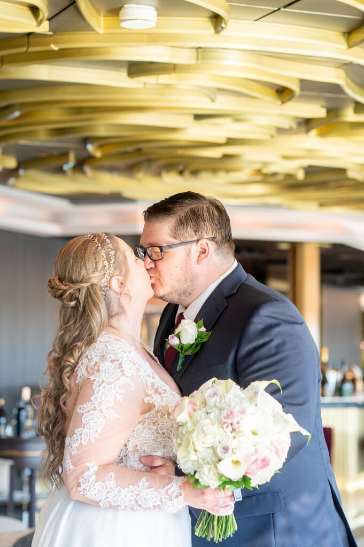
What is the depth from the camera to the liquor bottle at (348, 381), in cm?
1047.7
